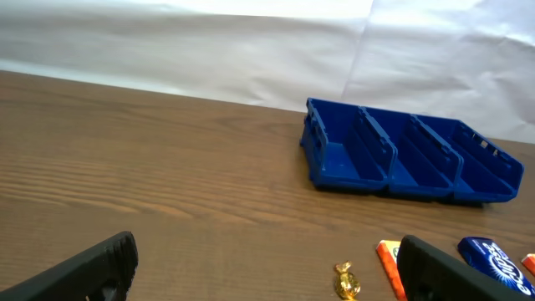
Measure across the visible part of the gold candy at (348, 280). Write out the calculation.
Real size ≈ 2.2 cm
Endpoints: (335, 280), (358, 280)
Size in the image = 358 - 335 = 23 px
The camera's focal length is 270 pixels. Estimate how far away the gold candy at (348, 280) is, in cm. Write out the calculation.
Depth = focal length · real size / size in the image = 270 · 2.2 / 23 = 25.8 cm
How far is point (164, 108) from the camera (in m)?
0.529
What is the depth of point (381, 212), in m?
0.373
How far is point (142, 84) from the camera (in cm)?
57.7
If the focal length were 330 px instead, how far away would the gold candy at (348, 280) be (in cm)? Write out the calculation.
Depth = focal length · real size / size in the image = 330 · 2.2 / 23 = 31.6 cm
